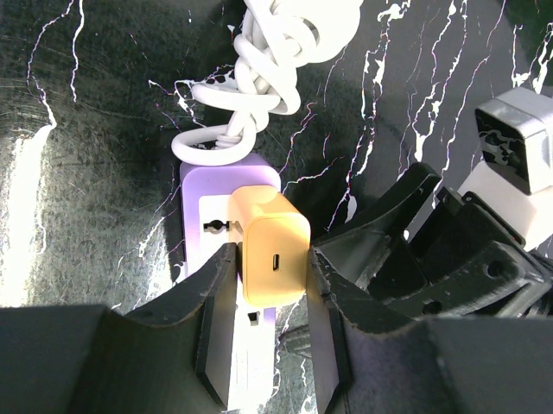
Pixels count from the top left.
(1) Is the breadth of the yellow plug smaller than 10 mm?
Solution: No
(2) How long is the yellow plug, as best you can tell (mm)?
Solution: 56 mm
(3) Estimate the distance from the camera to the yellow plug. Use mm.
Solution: 131 mm
